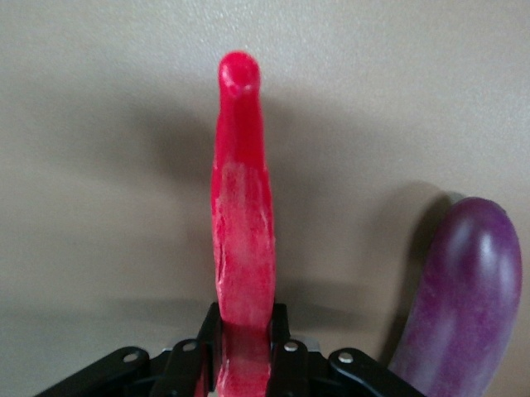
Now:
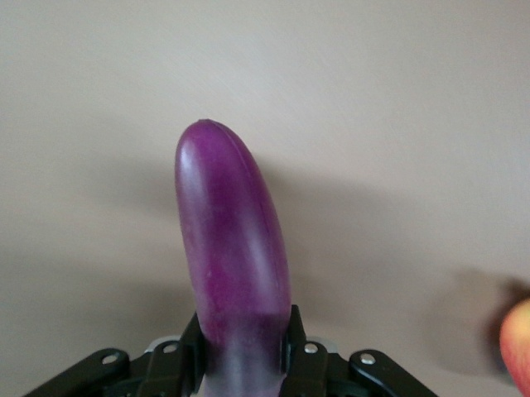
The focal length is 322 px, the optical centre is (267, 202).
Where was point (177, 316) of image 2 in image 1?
[202, 275]
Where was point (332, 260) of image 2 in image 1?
[437, 201]
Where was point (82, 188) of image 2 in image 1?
[38, 58]
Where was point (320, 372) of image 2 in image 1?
on the gripper
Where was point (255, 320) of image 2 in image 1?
moved
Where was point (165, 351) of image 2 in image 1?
on the gripper
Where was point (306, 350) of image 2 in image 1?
on the gripper
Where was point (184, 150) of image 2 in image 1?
moved
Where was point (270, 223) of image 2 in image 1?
moved
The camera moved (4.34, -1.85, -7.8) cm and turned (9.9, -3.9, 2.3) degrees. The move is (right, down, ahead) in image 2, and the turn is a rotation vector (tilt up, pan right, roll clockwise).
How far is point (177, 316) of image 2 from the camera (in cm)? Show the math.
In image 1: (202, 275)
Lens distortion: small
Without the rotation = (202, 275) rotated by (-9.9, 3.9, -2.3) degrees = (226, 338)
Shift in x = 226 - 177 = 49 px
Pixels from centre = 226 - 267 = -41 px
Depth = (focal length * move right - pixels from centre * move ahead) / shift = (322 * 4.34 - (-41) * (-7.8)) / 49 = (1397.48 - 319.8) / 49 = 1077.68 / 49 = 22.0 cm
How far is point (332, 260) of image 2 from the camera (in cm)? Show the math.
In image 1: (437, 201)
Lens distortion: small
Without the rotation = (437, 201) rotated by (-9.9, 3.9, -2.3) degrees = (470, 251)
Shift in x = 470 - 332 = 138 px
Pixels from centre = 470 - 267 = 203 px
Depth = (focal length * move right - pixels from centre * move ahead) / shift = (322 * 4.34 - 203 * (-7.8)) / 138 = (1397.48 - (-1583.4)) / 138 = 2980.88 / 138 = 21.6 cm
